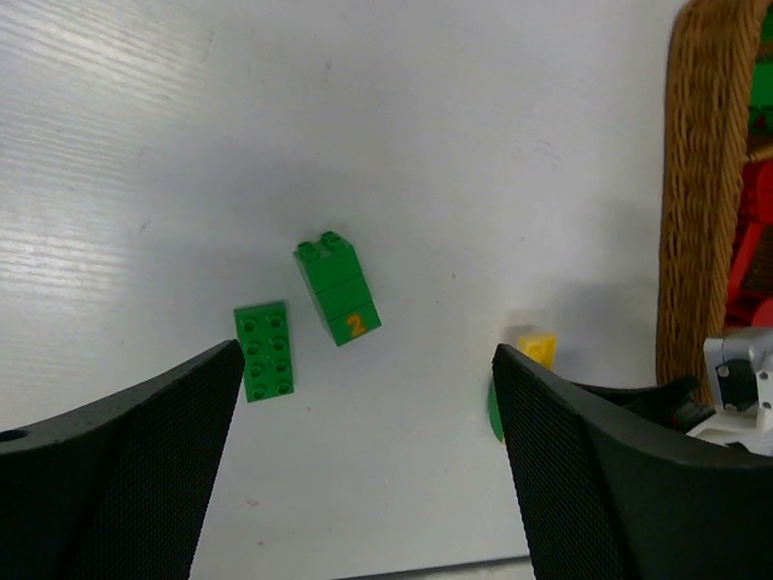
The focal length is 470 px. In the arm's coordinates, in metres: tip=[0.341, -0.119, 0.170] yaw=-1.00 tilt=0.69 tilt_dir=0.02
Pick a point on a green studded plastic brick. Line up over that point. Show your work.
Green studded plastic brick: at (261, 325)
Where the gripper would land: (273, 248)
Offset right in the picture ~ -0.012 m
Offset up in the picture ~ -0.046 m
Picture right, in the arm's axes = (cos(yaw), sin(yaw)) = (cos(-1.00), sin(-1.00)) = (0.540, -0.841)
Picture up, in the arm's axes = (-sin(yaw), cos(yaw)) = (0.841, 0.540)
Move = offset right * picture right + offset up * picture up = -0.012 * (0.540, -0.841) + (-0.046) * (0.841, 0.540) = (-0.045, -0.015) m
Target = tip + move = (0.341, -0.119) + (-0.045, -0.015) = (0.296, -0.134) m
Distance to move = sqrt((-0.045)**2 + (-0.015)**2) = 0.047 m
Lined up already (within 0.02 m)? 0.047 >= 0.02, so no
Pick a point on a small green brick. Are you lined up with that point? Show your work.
Small green brick: at (360, 320)
Where the gripper would land: (273, 248)
Offset right in the picture ~ 0.044 m
Offset up in the picture ~ -0.043 m
Picture right, in the arm's axes = (cos(yaw), sin(yaw)) = (cos(-1.00), sin(-1.00)) = (0.540, -0.841)
Picture up, in the arm's axes = (-sin(yaw), cos(yaw)) = (0.841, 0.540)
Move = offset right * picture right + offset up * picture up = 0.044 * (0.540, -0.841) + (-0.043) * (0.841, 0.540) = (-0.012, -0.060) m
Target = tip + move = (0.341, -0.119) + (-0.012, -0.060) = (0.329, -0.179) m
Distance to move = sqrt((-0.012)**2 + (-0.060)**2) = 0.061 m
Lined up (within 0.02 m)? 0.061 >= 0.02, so no
